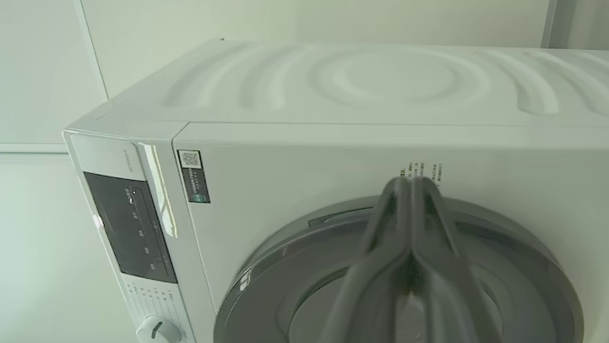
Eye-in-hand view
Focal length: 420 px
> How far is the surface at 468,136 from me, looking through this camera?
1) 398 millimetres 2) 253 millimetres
1
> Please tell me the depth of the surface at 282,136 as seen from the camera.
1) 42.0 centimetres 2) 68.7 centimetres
1
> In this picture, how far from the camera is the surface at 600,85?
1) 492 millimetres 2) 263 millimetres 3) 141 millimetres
1
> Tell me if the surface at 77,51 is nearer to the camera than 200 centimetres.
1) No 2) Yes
2
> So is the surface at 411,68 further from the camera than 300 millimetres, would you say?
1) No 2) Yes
2
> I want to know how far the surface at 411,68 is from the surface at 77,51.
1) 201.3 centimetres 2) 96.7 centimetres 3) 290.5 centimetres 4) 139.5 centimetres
2
